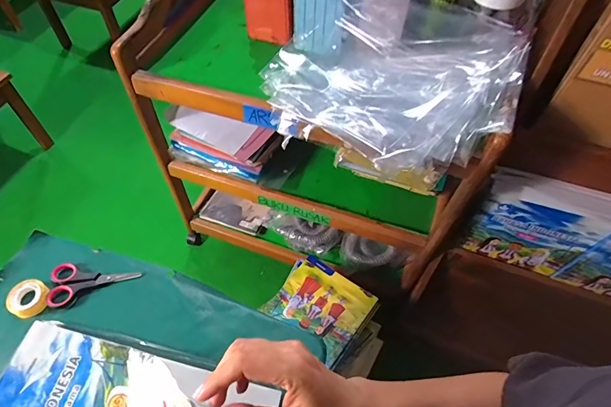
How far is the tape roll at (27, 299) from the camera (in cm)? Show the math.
Opposite edges: (5, 298), (47, 298)
Physical size: about 5.1 cm
Size in pixels = 47 - 5 = 42 px
Focal length: about 370 px
Depth = focal length * physical size / size in pixels = 370 * 5.1 / 42 = 44.9 cm
